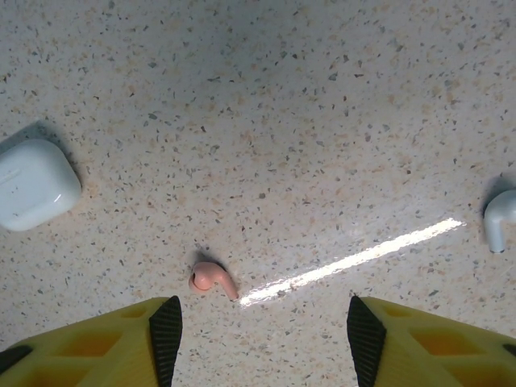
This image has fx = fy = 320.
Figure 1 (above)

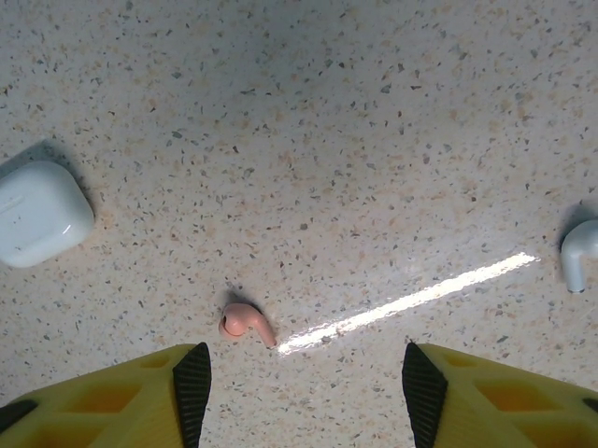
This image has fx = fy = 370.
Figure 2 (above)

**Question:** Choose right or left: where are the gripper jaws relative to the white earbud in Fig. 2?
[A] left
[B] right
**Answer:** [A]

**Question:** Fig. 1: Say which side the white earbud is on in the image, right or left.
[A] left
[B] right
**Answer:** [B]

